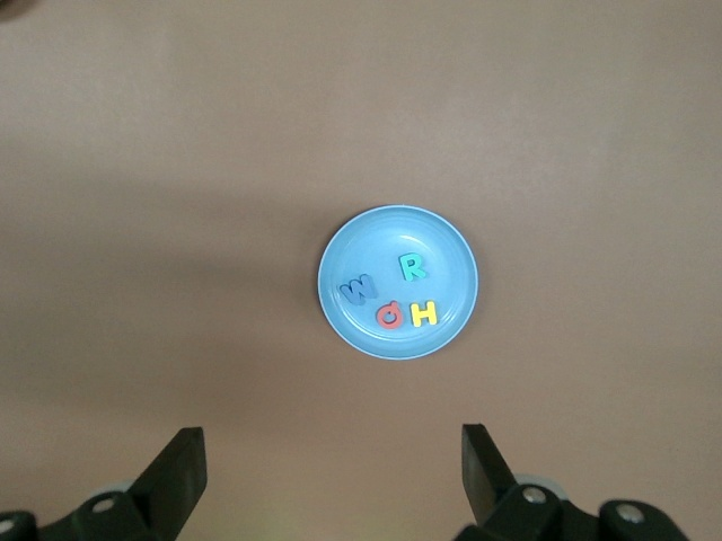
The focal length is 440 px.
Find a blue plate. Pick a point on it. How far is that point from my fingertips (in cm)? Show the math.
Where the fingertips would meet: at (335, 431), depth ≈ 16.4 cm
Blue plate: at (397, 273), depth ≈ 55.8 cm
Forward = object depth - fingertip depth = 55.8 - 16.4 = 39.4 cm
Right of the fingertips ≈ 5.4 cm
Down from the fingertips ≈ -5.8 cm
Total distance = √(forward² + right² + down²) = √(39.4² + 5.4² + (-5.8)²) = 40.2 cm
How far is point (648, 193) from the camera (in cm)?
51.8
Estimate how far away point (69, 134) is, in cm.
55.3
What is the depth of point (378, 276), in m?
0.560
